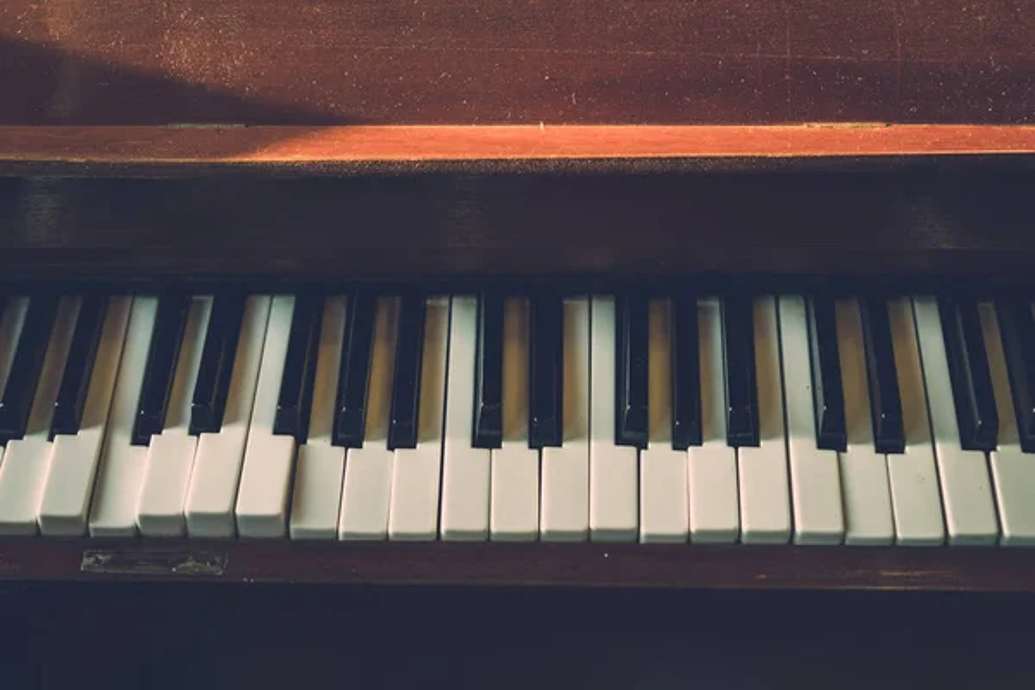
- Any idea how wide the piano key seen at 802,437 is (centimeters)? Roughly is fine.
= 2
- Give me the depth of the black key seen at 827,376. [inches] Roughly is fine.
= 32
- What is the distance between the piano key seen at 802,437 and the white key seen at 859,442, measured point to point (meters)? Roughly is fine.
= 0.03
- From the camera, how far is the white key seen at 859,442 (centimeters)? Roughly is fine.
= 81
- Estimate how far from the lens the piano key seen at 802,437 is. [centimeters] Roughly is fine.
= 81
